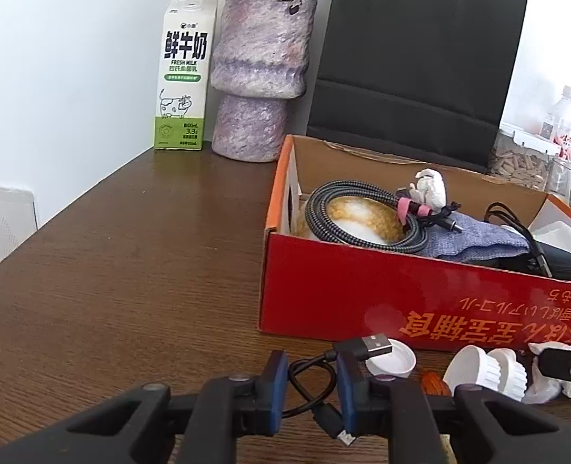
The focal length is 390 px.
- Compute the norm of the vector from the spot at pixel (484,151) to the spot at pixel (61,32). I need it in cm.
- 74.5 cm.
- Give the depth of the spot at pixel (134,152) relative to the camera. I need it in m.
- 0.669 m.
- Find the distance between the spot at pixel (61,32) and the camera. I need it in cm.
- 57.8 cm.
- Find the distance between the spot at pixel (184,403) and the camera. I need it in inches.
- 3.6 in.
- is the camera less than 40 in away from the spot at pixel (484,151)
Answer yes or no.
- Yes.
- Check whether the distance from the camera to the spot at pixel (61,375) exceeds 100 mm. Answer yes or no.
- Yes.
